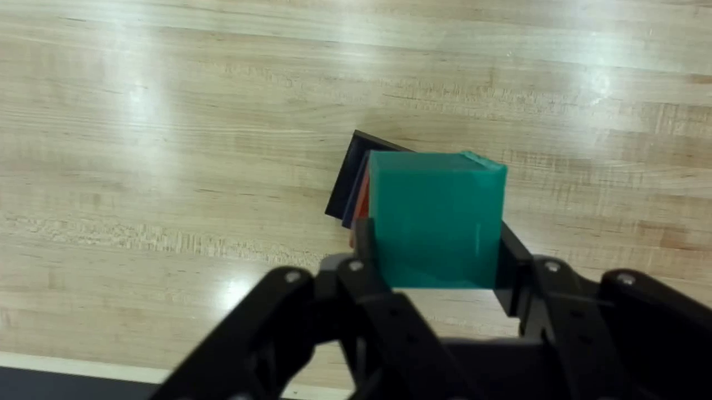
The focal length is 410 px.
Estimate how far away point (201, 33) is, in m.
0.359
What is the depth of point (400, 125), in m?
0.369
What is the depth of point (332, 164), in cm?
37.9
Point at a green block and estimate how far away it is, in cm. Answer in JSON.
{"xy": [436, 201], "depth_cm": 14.3}
